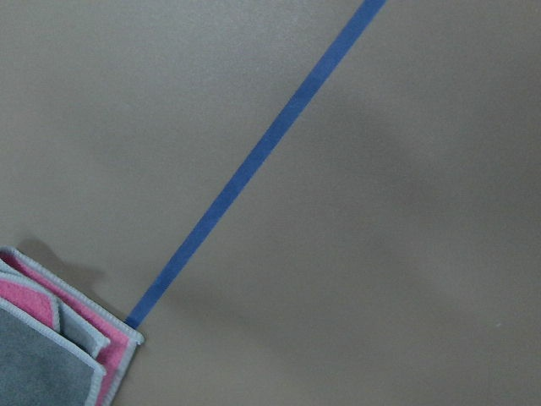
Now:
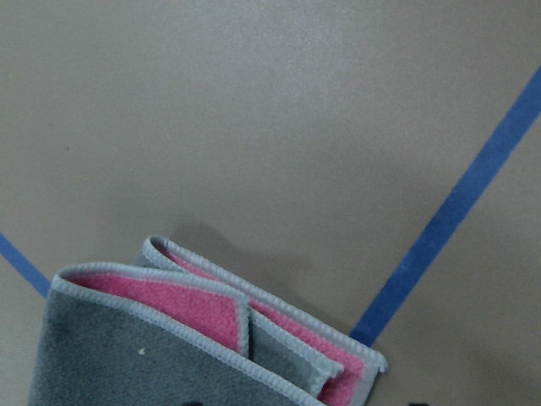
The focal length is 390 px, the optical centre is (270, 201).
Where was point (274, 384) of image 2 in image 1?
[71, 349]
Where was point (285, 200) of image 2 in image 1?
[91, 231]
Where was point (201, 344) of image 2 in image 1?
[29, 322]
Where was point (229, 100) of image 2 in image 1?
[58, 155]
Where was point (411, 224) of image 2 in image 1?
[163, 255]
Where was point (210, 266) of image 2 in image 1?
[41, 269]
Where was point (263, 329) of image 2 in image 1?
[68, 315]
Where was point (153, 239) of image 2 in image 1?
[2, 249]
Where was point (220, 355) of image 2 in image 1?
[40, 329]
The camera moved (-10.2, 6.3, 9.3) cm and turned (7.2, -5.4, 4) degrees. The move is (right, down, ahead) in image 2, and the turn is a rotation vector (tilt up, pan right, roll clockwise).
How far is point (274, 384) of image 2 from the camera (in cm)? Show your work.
In image 1: (71, 349)
Lens distortion: small
Without the rotation = (71, 349) rotated by (-7.2, 5.4, -4) degrees = (118, 413)
Disparity in x = 118 - 274 = -156 px
Pixels from centre = 118 - 270 = -152 px
Depth = (focal length × move right - pixels from centre × move ahead) / disparity = (390 × (-10.2) - (-152) × 9.3) / (-156) = (-3978 - (-1413.6)) / (-156) = -2564.4 / (-156) = 16.4 cm
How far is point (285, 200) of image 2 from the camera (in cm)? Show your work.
In image 1: (91, 231)
Lens distortion: small
Without the rotation = (91, 231) rotated by (-7.2, 5.4, -4) degrees = (135, 290)
Disparity in x = 135 - 285 = -150 px
Pixels from centre = 135 - 270 = -135 px
Depth = (focal length × move right - pixels from centre × move ahead) / disparity = (390 × (-10.2) - (-135) × 9.3) / (-150) = (-3978 - (-1255.5)) / (-150) = -2722.5 / (-150) = 18.1 cm
